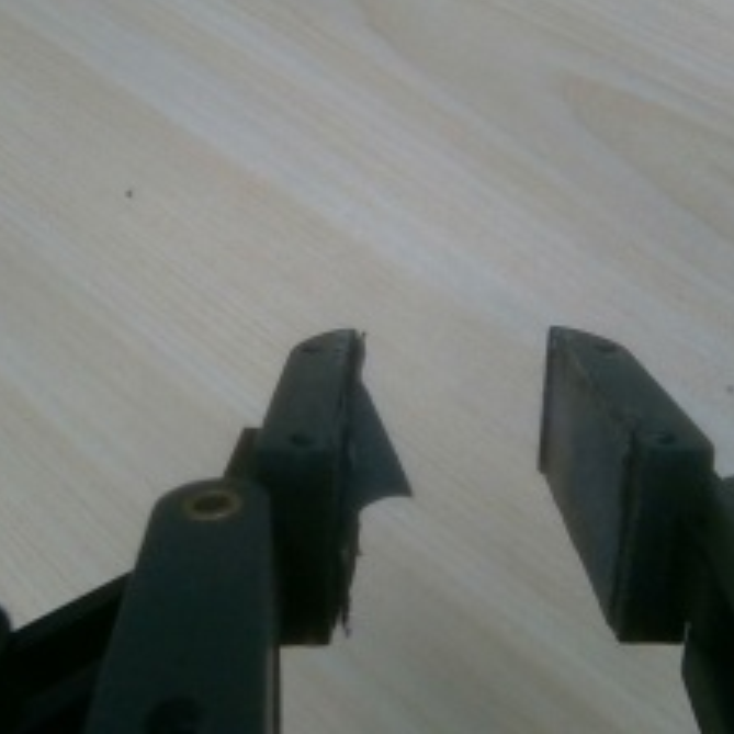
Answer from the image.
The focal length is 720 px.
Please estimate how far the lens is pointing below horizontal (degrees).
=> 73 degrees.
